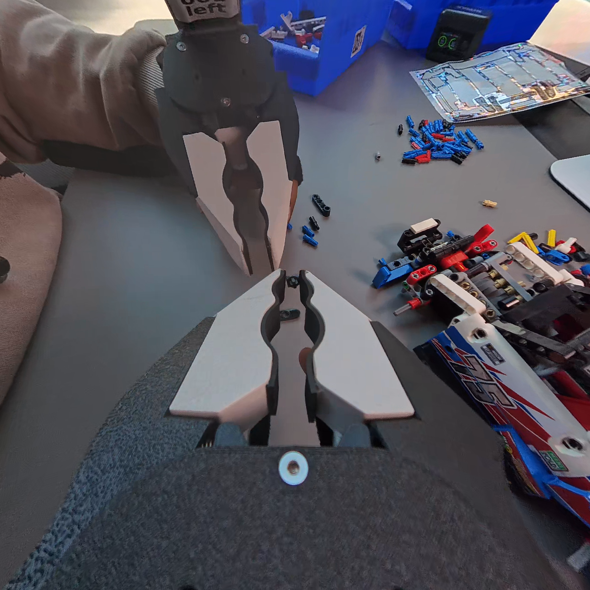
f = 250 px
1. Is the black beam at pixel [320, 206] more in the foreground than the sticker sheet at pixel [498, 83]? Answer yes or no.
Yes
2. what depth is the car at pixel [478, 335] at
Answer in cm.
Around 15.6 centimeters
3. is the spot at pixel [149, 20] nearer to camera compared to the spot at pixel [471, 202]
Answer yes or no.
No
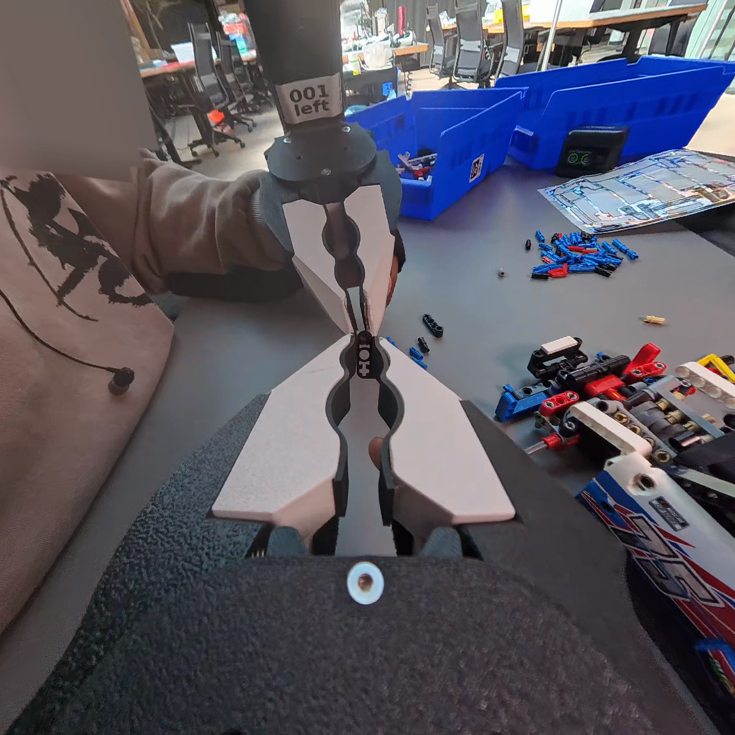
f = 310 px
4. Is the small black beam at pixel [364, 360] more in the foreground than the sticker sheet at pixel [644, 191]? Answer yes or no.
Yes
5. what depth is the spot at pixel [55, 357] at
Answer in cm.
Around 20.6 centimeters
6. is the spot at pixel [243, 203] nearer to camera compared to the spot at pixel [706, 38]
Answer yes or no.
Yes
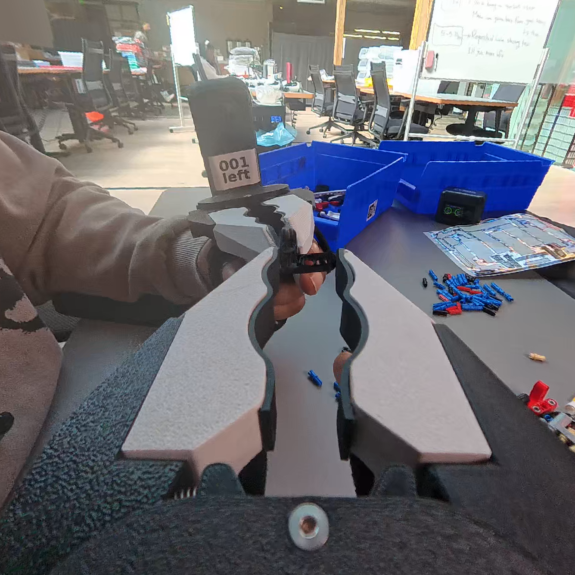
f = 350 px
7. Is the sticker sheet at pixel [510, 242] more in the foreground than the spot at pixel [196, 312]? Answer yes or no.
No
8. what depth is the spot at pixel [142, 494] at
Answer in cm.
Around 5.9 centimeters
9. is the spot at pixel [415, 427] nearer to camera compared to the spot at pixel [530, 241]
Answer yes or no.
Yes
